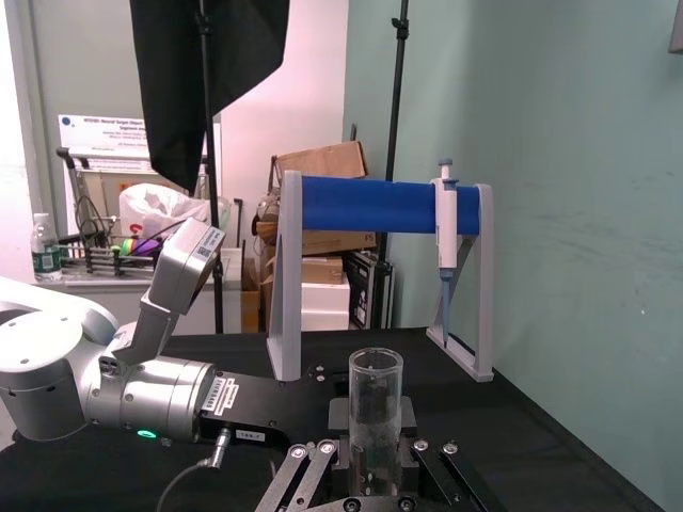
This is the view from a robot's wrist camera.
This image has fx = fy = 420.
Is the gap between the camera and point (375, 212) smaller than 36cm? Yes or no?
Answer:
No
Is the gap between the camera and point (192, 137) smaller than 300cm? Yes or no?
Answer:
Yes
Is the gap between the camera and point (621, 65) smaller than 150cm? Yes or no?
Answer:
Yes
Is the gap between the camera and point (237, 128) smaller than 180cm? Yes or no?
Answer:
No
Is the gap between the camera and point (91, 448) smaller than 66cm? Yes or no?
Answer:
Yes
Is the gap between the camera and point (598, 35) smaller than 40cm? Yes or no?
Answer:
No
